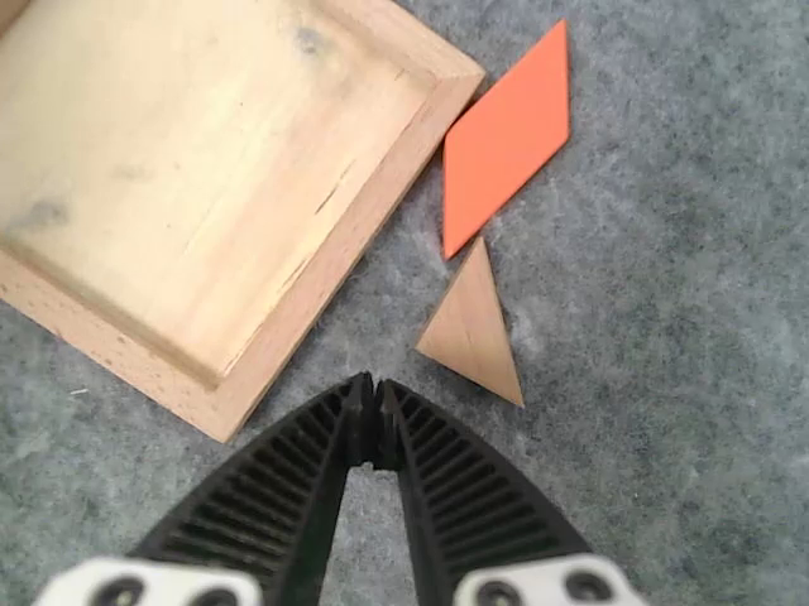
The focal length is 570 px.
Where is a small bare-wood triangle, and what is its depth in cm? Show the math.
Pixel: (474, 332)
Opposite edges: (418, 341), (503, 320)
Size in pixels = √((503 − 418)² + (341 − 320)²) = 88 px
Actual size ≈ 2.3 cm
Depth = focal length × actual size / size in pixels = 570 × 2.3 / 88 = 14.9 cm
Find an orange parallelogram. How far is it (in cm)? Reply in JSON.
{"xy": [506, 133], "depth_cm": 15.6}
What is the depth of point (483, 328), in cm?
15.2
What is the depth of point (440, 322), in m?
0.15
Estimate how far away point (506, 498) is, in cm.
9.3
